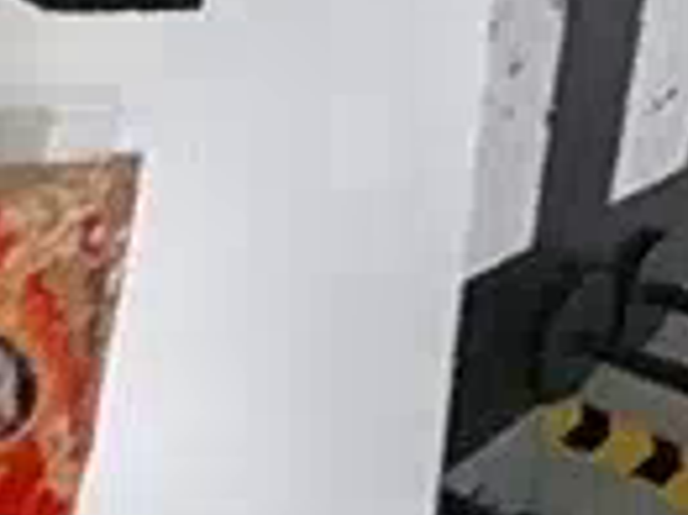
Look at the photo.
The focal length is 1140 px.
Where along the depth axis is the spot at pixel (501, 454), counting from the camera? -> approx. 99.8 in
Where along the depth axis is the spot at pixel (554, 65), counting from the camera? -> approx. 84.3 in
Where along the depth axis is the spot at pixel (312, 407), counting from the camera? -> approx. 22.5 in
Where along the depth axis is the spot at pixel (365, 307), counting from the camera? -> approx. 22.6 in
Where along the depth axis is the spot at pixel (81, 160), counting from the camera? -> approx. 15.2 in
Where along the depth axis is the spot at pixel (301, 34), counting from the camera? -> approx. 18.8 in
